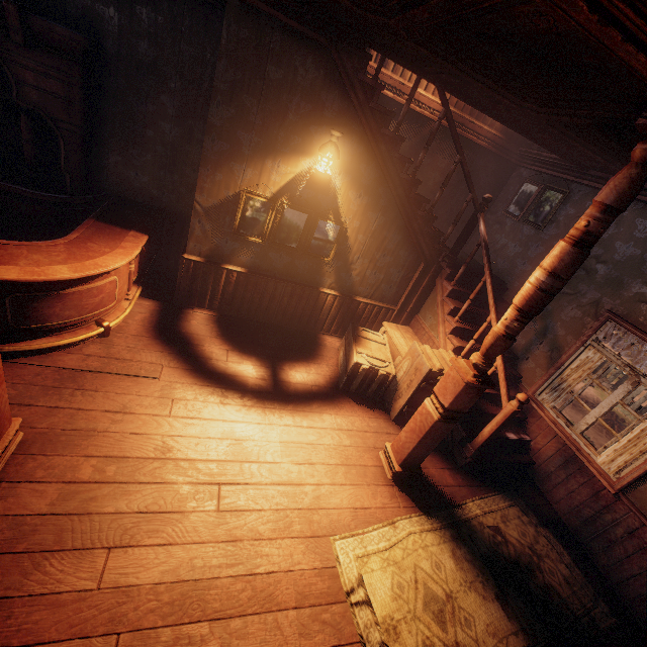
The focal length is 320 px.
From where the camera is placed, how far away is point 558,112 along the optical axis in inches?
120

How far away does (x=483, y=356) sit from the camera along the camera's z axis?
10.1ft

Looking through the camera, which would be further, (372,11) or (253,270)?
(253,270)

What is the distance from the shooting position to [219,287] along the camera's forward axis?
5.00 meters

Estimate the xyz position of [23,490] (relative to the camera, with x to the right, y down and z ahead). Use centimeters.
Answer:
(-231, 129, 250)

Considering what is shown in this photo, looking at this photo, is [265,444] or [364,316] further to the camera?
[364,316]

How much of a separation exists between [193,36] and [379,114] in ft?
8.87

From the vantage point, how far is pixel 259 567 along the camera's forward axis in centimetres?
265

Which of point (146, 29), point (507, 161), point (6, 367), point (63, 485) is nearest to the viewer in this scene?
point (63, 485)

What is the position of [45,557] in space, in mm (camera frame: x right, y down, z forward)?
(-1925, 1623, 2244)

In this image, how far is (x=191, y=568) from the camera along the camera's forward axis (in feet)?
8.16

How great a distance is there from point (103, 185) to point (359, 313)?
181 inches

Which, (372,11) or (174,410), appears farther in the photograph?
(174,410)

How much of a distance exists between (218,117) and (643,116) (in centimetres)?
388

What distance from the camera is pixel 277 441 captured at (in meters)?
3.71

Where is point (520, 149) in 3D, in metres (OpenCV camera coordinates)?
(3.58, -3.17, 5.89)

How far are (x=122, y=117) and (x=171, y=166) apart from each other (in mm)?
812

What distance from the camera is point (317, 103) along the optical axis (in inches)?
153

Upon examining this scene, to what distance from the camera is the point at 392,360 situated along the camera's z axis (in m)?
4.95

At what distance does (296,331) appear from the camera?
18.7 ft

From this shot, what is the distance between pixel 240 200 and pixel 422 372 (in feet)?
10.9

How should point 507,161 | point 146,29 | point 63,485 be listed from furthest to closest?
point 507,161
point 146,29
point 63,485

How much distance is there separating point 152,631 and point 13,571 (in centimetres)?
99
